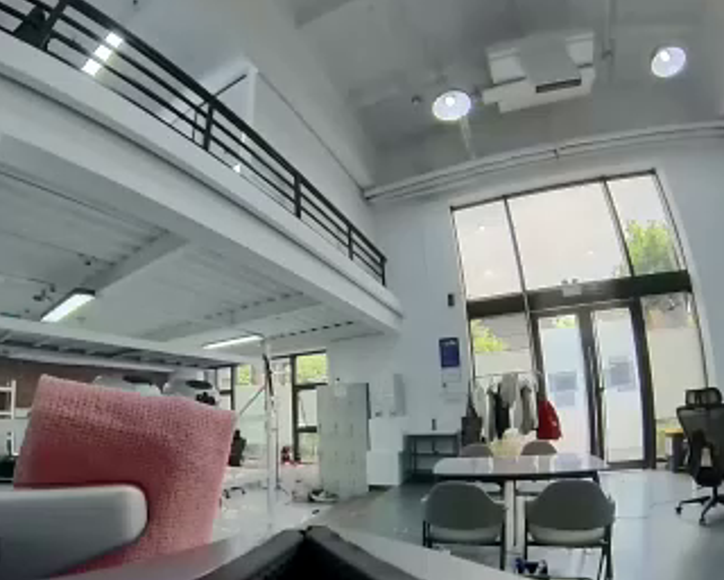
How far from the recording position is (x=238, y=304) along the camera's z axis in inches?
181.83

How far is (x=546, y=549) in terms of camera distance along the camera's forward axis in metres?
2.291

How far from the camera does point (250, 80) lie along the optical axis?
12.837 ft

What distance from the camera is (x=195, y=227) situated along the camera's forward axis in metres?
2.204

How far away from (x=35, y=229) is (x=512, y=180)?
21.338 feet

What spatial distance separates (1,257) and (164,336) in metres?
3.124

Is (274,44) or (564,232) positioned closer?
(274,44)

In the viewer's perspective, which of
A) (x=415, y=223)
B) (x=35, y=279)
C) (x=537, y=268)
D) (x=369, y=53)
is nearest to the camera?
(x=35, y=279)

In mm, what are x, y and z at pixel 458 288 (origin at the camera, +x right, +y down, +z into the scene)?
(1584, -40, 5706)

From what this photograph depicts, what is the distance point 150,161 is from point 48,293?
2386mm

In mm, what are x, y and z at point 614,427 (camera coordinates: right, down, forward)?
(3793, 1822, 4317)

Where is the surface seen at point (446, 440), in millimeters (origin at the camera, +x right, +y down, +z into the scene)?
(1345, 2231, 4864)

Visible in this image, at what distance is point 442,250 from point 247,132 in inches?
151.67

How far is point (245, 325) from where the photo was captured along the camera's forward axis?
16.435 ft

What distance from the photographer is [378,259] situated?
616.7cm

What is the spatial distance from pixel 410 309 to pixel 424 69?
3.820 m

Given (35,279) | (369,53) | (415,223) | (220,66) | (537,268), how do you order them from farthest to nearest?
(415,223) → (537,268) → (369,53) → (220,66) → (35,279)

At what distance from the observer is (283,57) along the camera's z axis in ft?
14.383

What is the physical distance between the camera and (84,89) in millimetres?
1459

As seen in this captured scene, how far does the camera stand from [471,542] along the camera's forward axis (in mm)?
1627

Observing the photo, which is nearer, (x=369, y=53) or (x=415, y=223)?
(x=369, y=53)

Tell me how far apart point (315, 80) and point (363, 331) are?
4.124 metres

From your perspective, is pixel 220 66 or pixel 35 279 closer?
pixel 35 279
